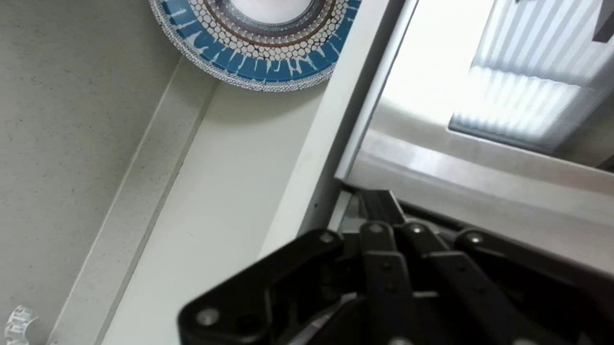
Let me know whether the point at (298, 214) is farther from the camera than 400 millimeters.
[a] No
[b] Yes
a
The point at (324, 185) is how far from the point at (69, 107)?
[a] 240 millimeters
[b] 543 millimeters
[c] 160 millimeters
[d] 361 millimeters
b
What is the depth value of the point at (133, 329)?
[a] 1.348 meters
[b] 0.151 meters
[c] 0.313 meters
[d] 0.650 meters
d
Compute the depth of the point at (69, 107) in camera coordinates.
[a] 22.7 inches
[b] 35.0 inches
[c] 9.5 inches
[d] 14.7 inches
a
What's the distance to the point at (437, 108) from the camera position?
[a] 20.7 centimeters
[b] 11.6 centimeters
a
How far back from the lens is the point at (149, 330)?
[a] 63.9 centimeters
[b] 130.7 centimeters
a
